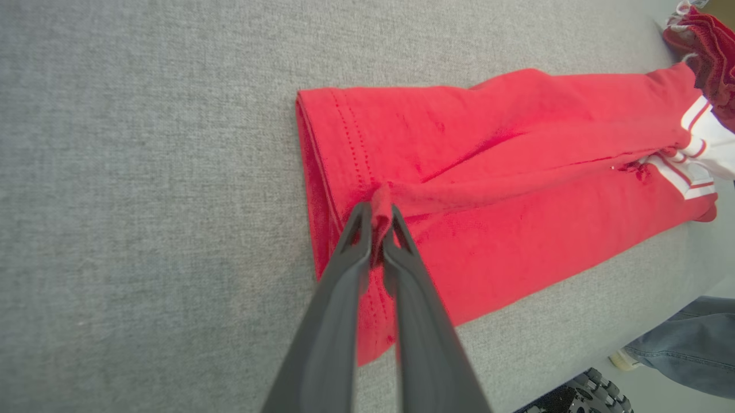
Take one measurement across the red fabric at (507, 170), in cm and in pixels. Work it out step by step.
Physical size ≈ 14.0 cm
Edges: (499, 76), (520, 297)
Size in the image = √((520 - 499)² + (297 - 76)²) = 222 px
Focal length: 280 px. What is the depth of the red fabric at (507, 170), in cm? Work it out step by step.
Distance = focal length · physical size / size in the image = 280 · 14.0 / 222 = 17.7 cm
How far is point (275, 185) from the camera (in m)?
0.122
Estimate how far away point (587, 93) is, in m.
0.209
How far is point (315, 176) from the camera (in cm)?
12.8
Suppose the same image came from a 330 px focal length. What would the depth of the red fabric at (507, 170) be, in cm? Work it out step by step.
Distance = focal length · physical size / size in the image = 330 · 14.0 / 222 = 20.8 cm
